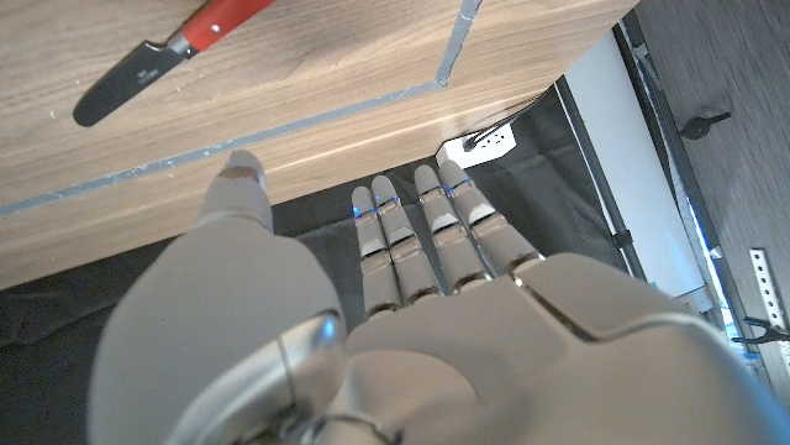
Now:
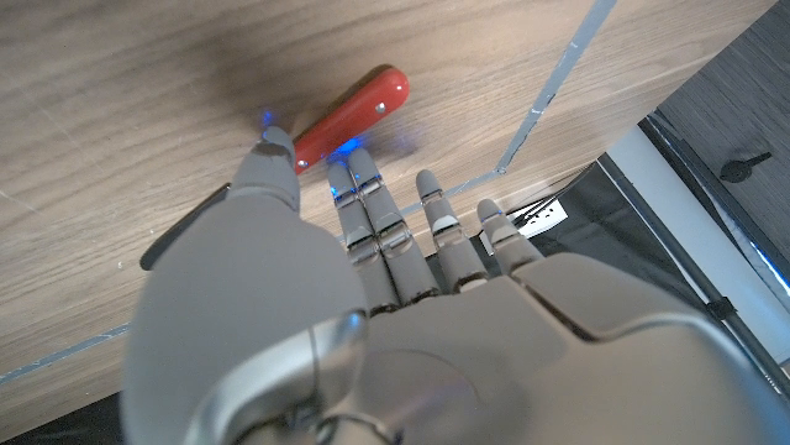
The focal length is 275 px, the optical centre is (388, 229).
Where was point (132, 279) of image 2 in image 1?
[70, 134]
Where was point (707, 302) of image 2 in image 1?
[614, 233]
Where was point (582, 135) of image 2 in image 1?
[524, 55]
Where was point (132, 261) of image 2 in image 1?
[65, 112]
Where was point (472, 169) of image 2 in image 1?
[410, 74]
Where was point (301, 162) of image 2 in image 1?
[215, 27]
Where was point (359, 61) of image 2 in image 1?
out of view
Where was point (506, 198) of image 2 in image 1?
[456, 116]
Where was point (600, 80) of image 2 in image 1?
out of view
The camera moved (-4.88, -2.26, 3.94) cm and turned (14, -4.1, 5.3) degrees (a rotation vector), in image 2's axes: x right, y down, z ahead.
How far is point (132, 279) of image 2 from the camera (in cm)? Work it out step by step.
In image 1: (70, 134)
Lens distortion: small, but non-square pixels can throw off triangulation
Estimated depth ≈ 19.5 cm
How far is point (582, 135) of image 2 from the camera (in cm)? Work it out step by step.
In image 1: (524, 55)
Lens distortion: small, but non-square pixels can throw off triangulation
Estimated depth ≈ 31.1 cm
